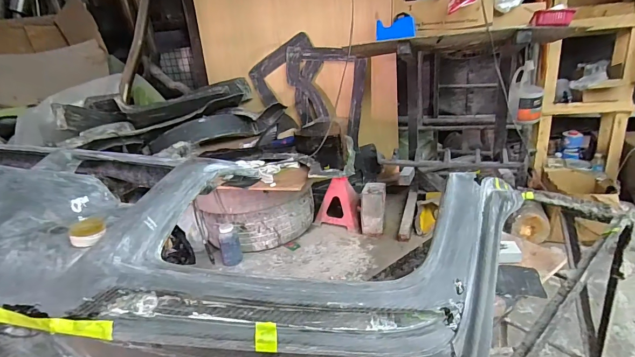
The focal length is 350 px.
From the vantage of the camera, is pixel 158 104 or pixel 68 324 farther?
pixel 158 104

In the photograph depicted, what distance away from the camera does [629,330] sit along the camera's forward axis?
3.565 feet

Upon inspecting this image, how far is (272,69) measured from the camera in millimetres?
2215

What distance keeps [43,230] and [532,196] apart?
926 mm

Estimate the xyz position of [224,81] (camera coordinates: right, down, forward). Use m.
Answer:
(-0.589, -0.619, 2.243)

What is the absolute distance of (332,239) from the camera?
5.962 feet

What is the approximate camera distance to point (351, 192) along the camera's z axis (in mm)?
1907

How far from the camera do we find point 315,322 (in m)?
0.329

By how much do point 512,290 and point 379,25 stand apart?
1.263 meters

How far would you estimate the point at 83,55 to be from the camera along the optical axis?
2.216 metres

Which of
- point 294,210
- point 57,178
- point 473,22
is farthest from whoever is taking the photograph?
point 294,210

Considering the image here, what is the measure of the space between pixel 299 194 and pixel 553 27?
4.257 ft

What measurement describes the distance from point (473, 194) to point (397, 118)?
72.35 inches

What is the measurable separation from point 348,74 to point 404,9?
0.611 meters

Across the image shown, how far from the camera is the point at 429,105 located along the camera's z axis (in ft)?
7.645

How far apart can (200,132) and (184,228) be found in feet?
2.055

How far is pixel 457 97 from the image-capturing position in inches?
90.80

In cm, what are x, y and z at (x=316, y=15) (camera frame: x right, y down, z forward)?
(-0.5, -95.8, 204.3)

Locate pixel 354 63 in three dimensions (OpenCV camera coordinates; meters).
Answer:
(0.225, -0.681, 2.053)

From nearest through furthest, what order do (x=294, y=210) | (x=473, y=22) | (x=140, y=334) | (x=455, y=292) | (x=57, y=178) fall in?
(x=140, y=334)
(x=455, y=292)
(x=57, y=178)
(x=473, y=22)
(x=294, y=210)

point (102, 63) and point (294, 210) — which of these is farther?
point (102, 63)

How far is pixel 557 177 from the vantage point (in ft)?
5.526

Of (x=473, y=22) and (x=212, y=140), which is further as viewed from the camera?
(x=212, y=140)
